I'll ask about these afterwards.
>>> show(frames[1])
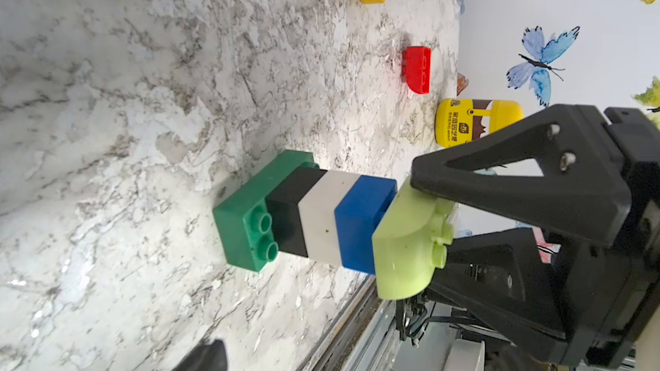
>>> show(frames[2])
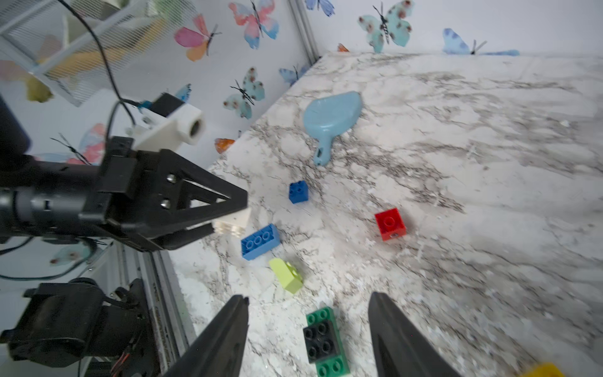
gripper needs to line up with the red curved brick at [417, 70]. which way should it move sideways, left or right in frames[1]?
right
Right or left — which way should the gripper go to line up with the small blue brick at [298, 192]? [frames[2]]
left
